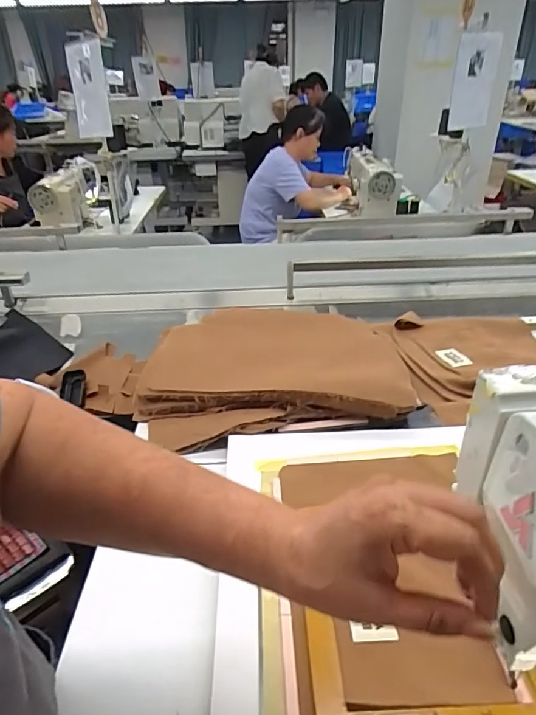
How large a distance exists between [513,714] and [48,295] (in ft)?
3.925

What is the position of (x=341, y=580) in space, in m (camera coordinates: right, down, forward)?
(0.039, 0.118, 0.247)

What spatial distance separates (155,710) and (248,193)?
2.279 metres

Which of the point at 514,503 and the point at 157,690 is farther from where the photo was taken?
the point at 157,690

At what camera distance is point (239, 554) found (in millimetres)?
278

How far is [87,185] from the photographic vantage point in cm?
219.1

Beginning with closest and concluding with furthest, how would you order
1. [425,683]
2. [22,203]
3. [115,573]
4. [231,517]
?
[231,517], [425,683], [115,573], [22,203]

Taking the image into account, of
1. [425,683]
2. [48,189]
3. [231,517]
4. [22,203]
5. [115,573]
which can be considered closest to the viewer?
[231,517]

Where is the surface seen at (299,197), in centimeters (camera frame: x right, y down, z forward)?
(14.8, -75.4, 227.2)

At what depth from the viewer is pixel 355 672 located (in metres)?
0.389

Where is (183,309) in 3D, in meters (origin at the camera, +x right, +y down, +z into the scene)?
(-0.209, -0.118, 1.183)

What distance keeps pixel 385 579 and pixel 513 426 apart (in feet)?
0.429

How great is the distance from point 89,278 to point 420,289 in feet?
3.084

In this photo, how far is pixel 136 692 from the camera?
413mm

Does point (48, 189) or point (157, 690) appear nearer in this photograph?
point (157, 690)

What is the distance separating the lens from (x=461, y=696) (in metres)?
0.372

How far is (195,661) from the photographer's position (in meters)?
0.423

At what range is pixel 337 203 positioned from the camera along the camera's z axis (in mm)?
2303

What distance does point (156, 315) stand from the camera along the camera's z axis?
1.173 metres

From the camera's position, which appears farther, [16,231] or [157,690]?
[16,231]

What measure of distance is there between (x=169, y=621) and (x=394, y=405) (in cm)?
40.1

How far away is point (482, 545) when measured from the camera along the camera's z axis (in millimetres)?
233
